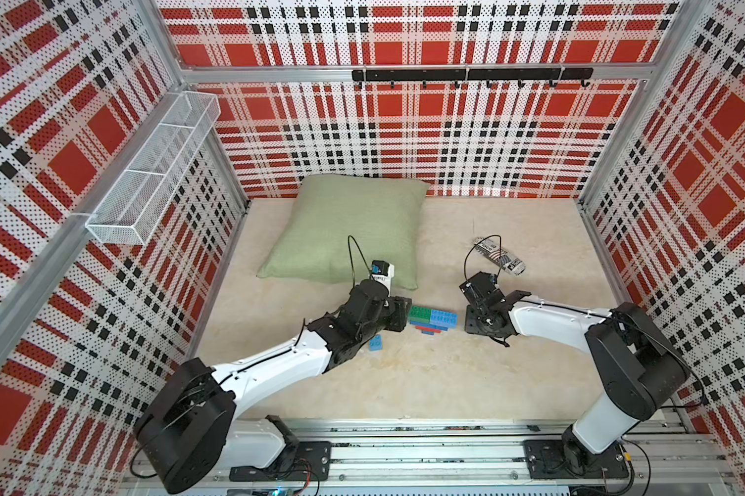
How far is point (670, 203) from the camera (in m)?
0.895
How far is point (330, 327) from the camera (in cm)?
63.2
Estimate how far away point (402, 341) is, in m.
0.918
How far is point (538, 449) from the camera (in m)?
0.757
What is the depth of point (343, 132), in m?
1.089
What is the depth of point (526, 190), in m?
1.269
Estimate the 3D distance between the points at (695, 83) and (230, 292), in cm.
126.9
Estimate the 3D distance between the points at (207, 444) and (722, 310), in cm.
95.6
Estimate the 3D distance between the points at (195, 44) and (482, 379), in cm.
106.0
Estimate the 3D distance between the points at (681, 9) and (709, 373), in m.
0.810
